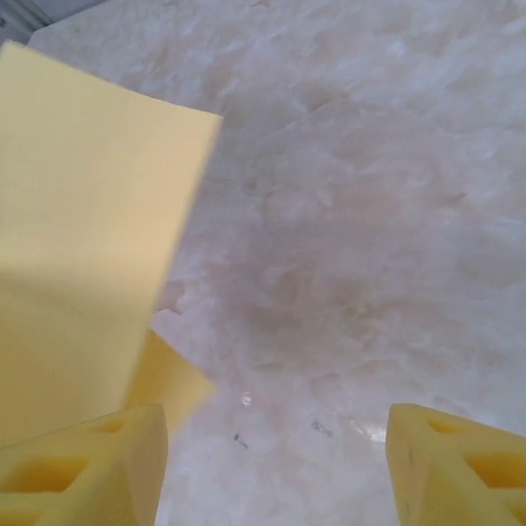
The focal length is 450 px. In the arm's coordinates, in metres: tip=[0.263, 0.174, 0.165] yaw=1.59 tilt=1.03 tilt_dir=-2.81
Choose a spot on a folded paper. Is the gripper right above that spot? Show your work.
Folded paper: at (70, 264)
Going straight down, the gripper lands at: (426, 469)
Error right in the picture ≈ -0.089 m
Error up in the picture ≈ 0.064 m
Picture right, in the arm's axes = (cos(yaw), sin(yaw)) = (cos(1.59), sin(1.59)) = (-0.019, 1.000)
Picture up, in the arm's axes = (-sin(yaw), cos(yaw)) = (-1.000, -0.019)
Move = error right × picture right + error up × picture up = -0.089 × (-0.019, 1.000) + 0.064 × (-1.000, -0.019) = (-0.062, -0.090) m
Target = tip + move = (0.263, 0.174) + (-0.062, -0.090) = (0.201, 0.084) m
Length of the move = √((-0.062)² + (-0.090)²) = 0.109 m
Lined up (within 0.02 m)? 0.109 ≥ 0.02, so no
